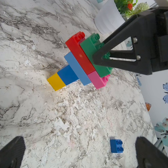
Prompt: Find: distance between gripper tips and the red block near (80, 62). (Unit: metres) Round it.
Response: I estimate 0.11 metres.

